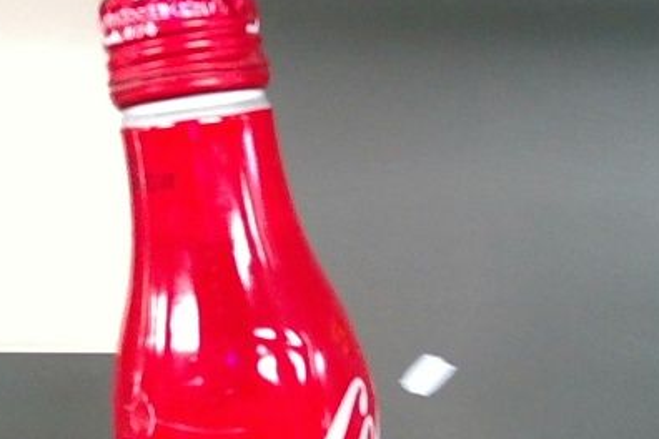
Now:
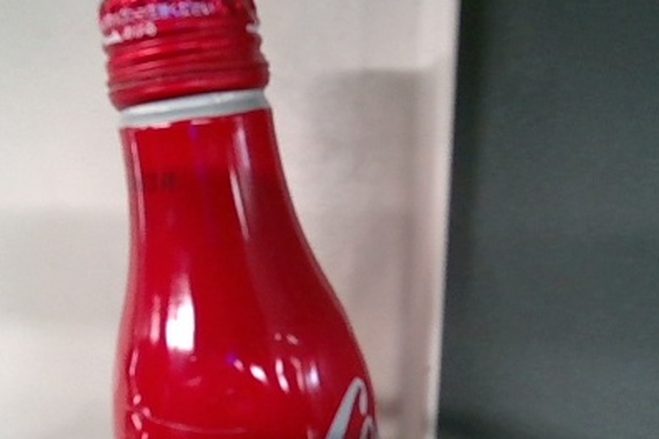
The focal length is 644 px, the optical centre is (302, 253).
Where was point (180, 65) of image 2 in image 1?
moved
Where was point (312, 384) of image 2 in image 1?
moved
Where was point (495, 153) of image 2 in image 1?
hidden
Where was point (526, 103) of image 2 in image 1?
hidden
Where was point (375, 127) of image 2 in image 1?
hidden
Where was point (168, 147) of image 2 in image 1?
moved
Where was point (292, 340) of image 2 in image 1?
moved
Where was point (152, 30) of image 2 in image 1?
moved
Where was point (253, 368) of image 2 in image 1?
moved
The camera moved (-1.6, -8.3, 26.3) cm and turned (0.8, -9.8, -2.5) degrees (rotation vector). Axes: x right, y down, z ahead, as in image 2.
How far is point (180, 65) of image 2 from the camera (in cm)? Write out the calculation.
In image 1: it moved, so can't triangulate
Estimated depth ≈ 10.3 cm
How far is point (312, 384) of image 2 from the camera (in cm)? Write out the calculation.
In image 1: it moved, so can't triangulate
Estimated depth ≈ 10.8 cm
